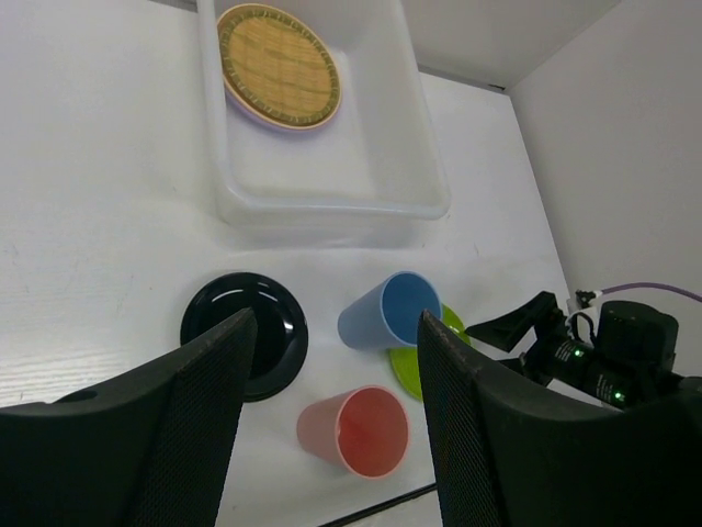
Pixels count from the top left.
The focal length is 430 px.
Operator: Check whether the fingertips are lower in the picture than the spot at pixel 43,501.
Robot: No.
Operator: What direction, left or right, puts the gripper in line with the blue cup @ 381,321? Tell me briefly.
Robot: Right!
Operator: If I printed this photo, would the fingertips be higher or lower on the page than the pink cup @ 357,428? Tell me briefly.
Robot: In the photo, the fingertips appear higher than the pink cup @ 357,428.
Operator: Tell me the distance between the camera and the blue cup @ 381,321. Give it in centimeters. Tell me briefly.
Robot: Around 46.1 cm.
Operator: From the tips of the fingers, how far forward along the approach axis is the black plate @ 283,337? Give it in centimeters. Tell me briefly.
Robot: 18.4 cm ahead.
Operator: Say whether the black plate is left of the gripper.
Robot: Yes.
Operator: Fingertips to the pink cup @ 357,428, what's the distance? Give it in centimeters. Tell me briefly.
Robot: 39.1 cm in a straight line.
